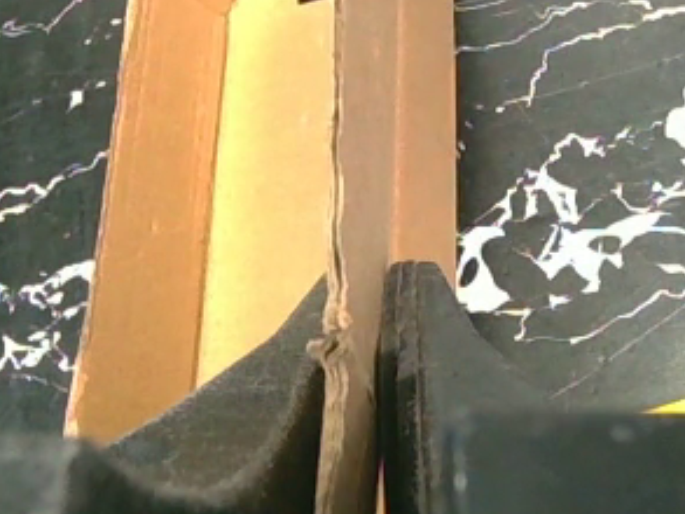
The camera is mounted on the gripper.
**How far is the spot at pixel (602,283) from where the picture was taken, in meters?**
Roughly 0.273 m from the viewpoint.

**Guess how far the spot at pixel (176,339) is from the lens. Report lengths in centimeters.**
It's about 29.5 cm away.

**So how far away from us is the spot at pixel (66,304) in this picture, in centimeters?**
Approximately 33.5 cm.

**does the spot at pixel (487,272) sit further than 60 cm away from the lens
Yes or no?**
no

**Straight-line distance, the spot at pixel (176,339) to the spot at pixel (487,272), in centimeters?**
The distance is about 9.9 cm.

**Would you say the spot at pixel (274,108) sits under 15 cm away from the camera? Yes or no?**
no

